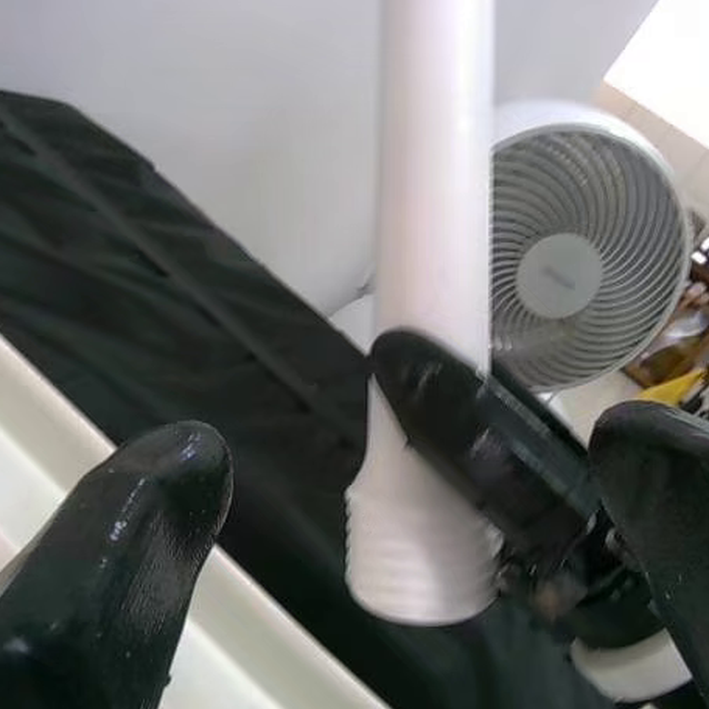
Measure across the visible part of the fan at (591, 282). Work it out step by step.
Physical size ≈ 24.8 cm
Endpoints: (591, 109), (591, 378)
Size in the image = 378 - 109 = 269 px
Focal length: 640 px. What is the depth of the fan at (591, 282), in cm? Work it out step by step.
Distance from the camera = focal length × physical size / size in the image = 640 × 24.8 / 269 = 59.0 cm
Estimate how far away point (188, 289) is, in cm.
40.2
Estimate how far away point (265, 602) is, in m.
0.227
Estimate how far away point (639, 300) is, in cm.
57.6
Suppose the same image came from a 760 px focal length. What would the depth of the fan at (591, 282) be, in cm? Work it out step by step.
Distance from the camera = focal length × physical size / size in the image = 760 × 24.8 / 269 = 70.1 cm
